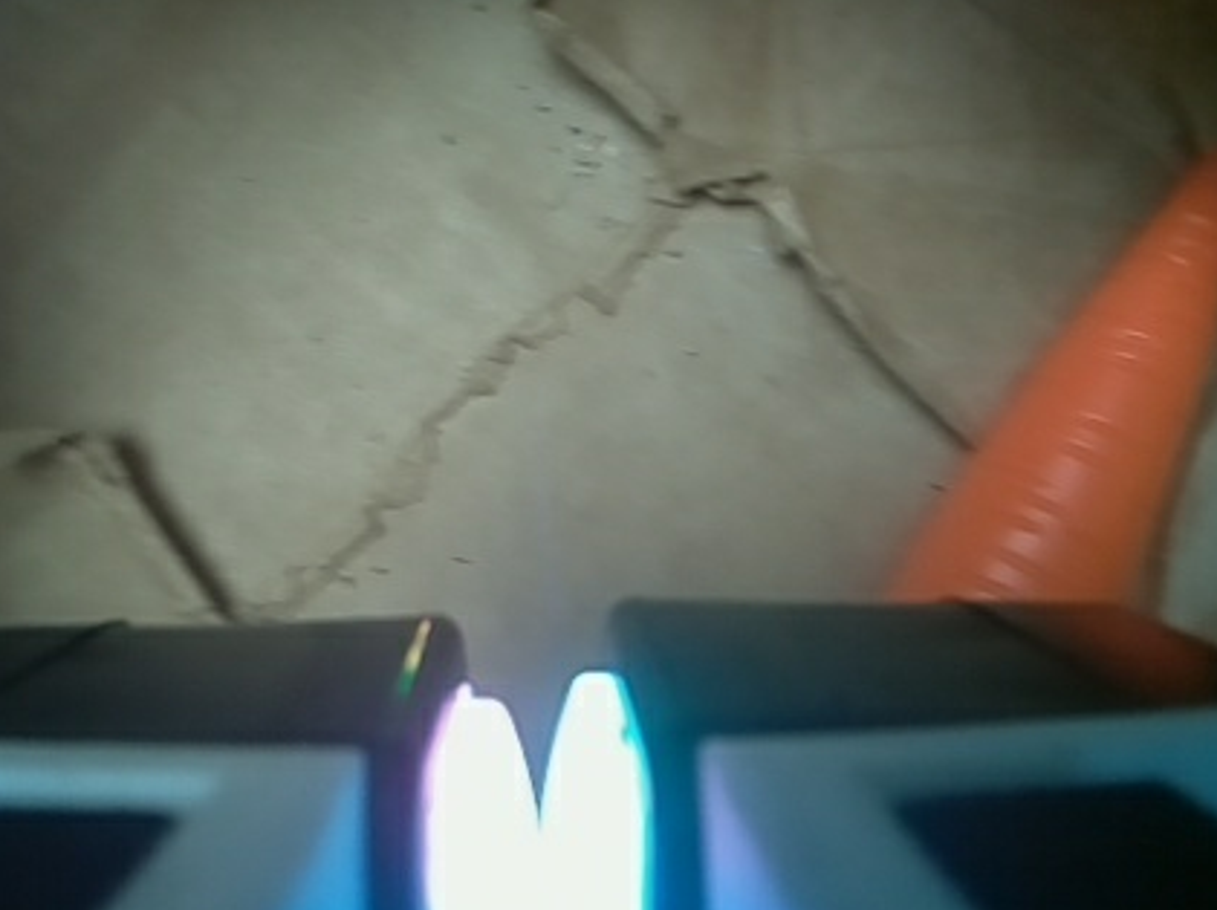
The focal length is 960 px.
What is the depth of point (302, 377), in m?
0.157
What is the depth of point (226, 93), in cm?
15.9
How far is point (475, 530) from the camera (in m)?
0.154
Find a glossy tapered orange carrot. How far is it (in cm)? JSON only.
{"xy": [1099, 403], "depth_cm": 12.6}
